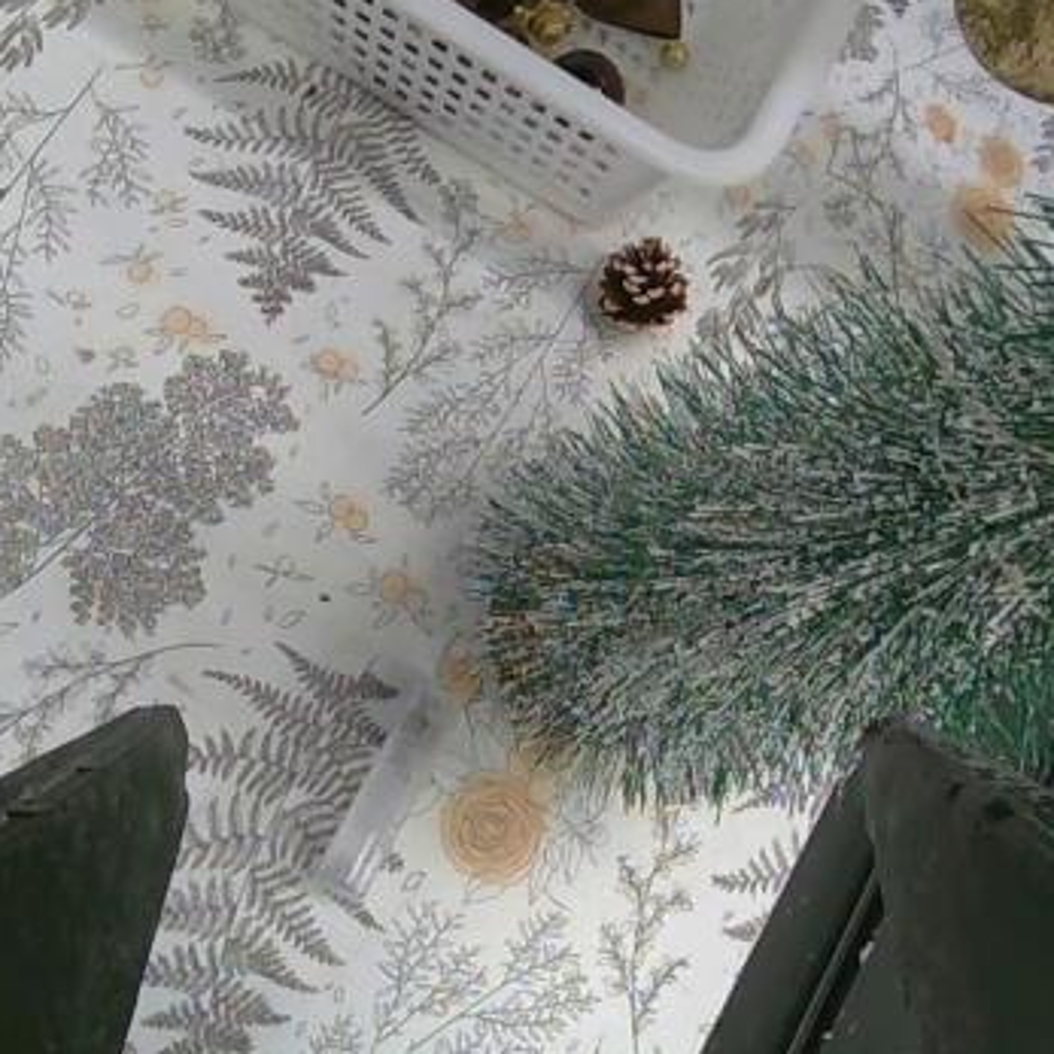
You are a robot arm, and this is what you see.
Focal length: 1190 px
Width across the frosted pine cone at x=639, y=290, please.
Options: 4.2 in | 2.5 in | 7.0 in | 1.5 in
1.5 in
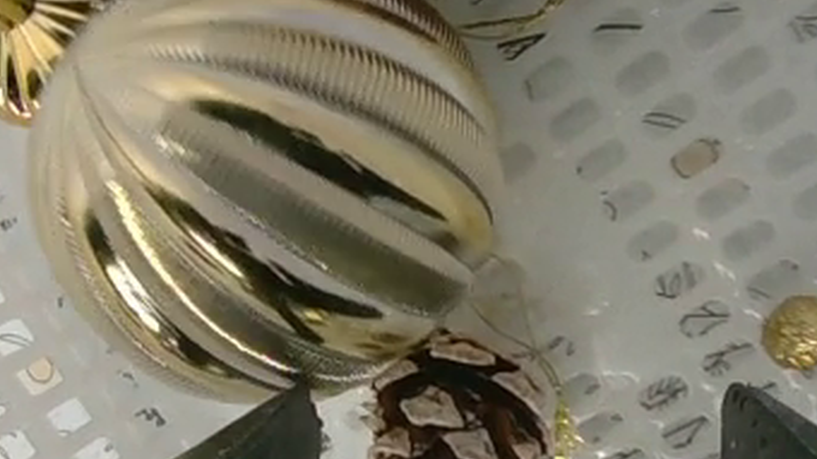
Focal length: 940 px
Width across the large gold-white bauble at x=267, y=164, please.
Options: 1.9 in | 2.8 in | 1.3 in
2.8 in
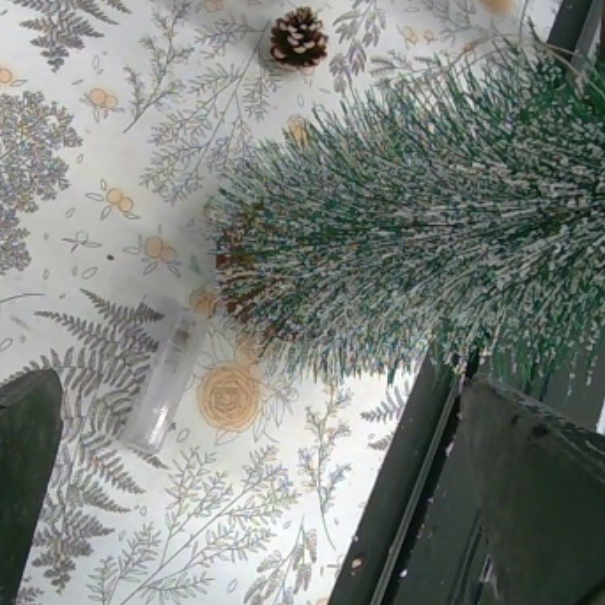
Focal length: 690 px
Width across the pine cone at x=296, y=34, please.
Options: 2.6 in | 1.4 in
1.4 in
